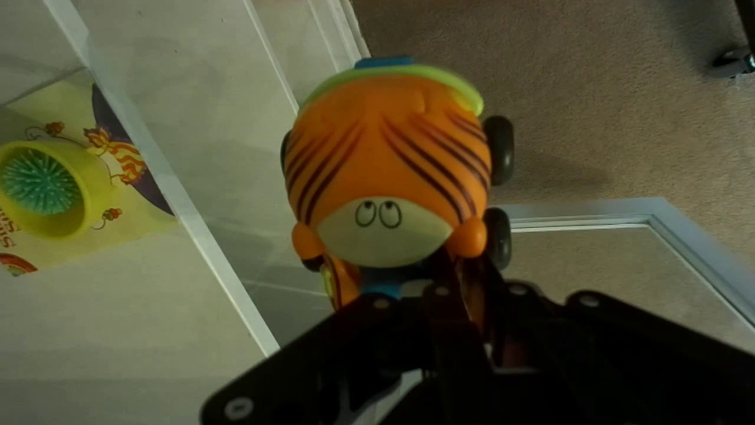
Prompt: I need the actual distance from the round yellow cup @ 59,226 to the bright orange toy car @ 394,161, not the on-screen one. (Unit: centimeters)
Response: Approximately 22.5 centimeters.

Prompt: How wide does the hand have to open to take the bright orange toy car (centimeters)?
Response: Approximately 8.6 centimeters.

